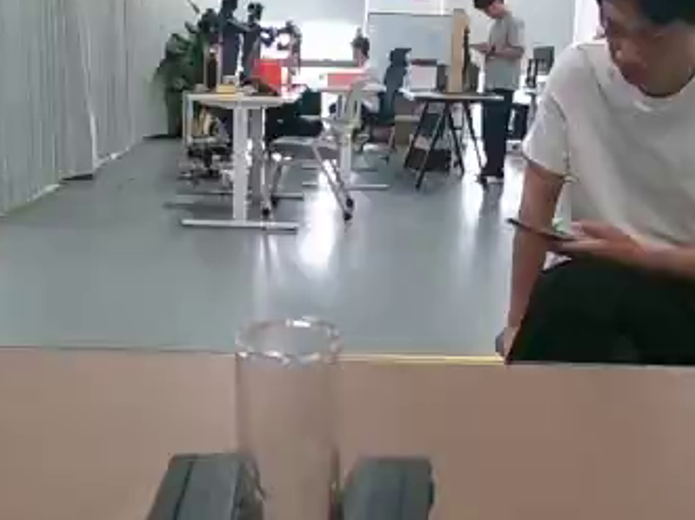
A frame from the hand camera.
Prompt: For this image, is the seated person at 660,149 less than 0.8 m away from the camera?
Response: No.

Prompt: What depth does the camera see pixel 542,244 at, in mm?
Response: 1415 mm.

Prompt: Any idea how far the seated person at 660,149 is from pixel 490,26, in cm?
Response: 530 cm.

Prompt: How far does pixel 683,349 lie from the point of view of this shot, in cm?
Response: 136 cm.

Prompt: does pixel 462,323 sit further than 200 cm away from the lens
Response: Yes.

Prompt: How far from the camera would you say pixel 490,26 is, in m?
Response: 6.36 m.

